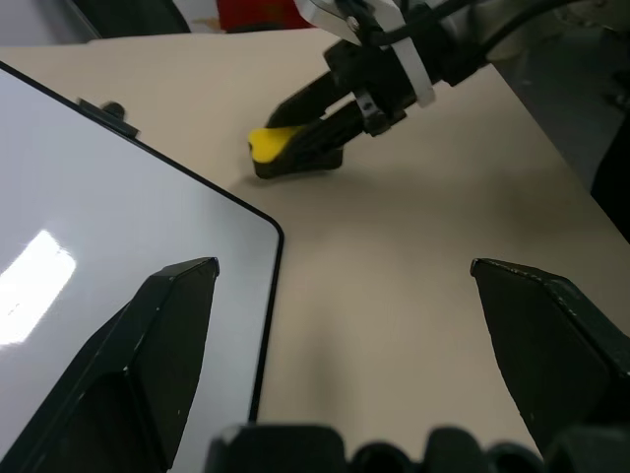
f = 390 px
lens-to-point [262, 184] distance ... 12.6 inches.
closest to lens, point [129, 334] or point [508, 316] ... Point [129, 334].
point [357, 68]-point [514, 335] closer to camera ... Point [514, 335].
point [495, 348] z-depth ... 3.6 inches.
